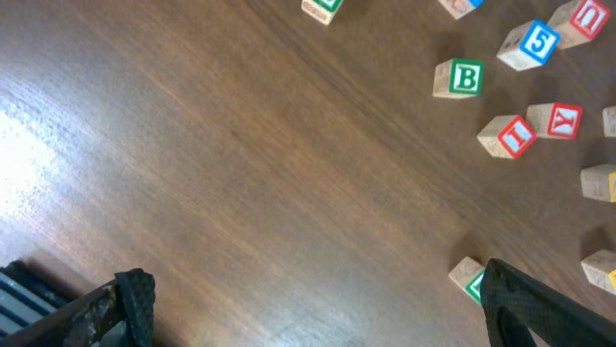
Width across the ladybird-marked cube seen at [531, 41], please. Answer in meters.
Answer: Edge to edge, the ladybird-marked cube seen at [531, 41] spans 0.043 m.
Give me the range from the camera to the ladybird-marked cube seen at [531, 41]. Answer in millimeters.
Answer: The ladybird-marked cube seen at [531, 41] lies at roughly 278 mm from the camera.
